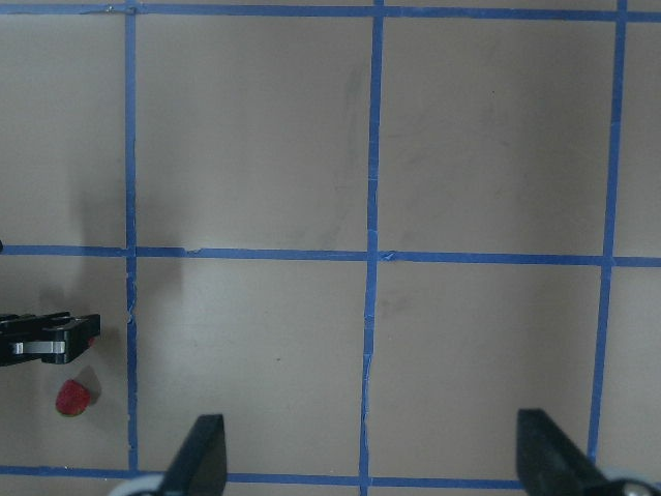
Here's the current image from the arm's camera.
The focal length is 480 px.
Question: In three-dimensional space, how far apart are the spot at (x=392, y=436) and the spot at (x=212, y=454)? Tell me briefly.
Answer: About 39.9 cm, straight-line.

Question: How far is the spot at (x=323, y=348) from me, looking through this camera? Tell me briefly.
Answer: I'd say 48.7 cm.

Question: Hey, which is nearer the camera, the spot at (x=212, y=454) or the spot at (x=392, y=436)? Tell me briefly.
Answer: The spot at (x=212, y=454) sits closer.

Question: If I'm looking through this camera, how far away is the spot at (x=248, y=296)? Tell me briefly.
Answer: That's 48.3 cm.

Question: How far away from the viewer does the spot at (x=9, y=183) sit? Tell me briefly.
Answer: About 47.7 cm from the camera.

